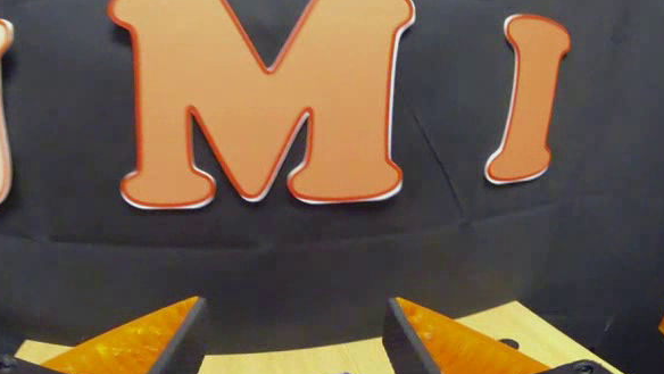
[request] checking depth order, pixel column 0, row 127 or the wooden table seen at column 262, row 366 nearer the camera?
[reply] It's pixel column 0, row 127.
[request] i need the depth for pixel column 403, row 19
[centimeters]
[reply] It's 42.8 centimeters away.
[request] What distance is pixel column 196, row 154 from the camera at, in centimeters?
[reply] The camera is 43.2 centimeters from pixel column 196, row 154.
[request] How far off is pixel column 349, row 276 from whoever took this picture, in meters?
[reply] Depth: 0.597 meters.
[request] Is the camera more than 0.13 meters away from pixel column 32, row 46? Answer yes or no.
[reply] Yes.
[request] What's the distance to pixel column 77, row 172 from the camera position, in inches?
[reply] That's 15.9 inches.
